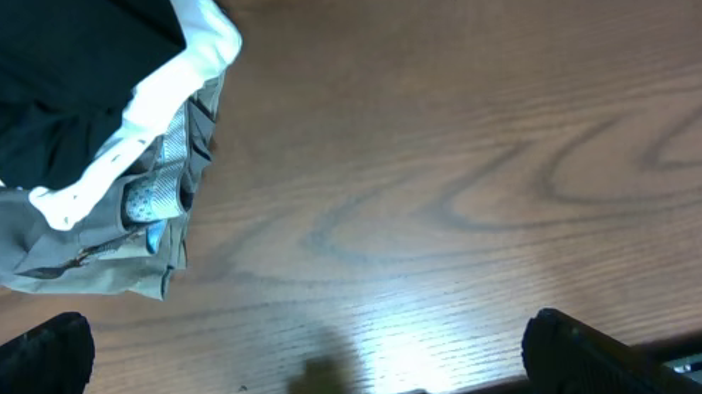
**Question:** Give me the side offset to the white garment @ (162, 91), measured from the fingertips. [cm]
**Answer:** left by 11.2

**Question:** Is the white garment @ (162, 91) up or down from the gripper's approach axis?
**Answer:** down

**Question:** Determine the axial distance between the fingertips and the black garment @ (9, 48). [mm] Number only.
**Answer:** 189

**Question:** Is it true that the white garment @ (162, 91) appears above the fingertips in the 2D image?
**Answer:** yes

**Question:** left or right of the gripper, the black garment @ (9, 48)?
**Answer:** left

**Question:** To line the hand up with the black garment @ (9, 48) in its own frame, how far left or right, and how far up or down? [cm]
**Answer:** left by 16.8, up by 2.1

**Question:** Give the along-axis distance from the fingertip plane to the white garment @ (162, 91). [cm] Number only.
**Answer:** 27.1

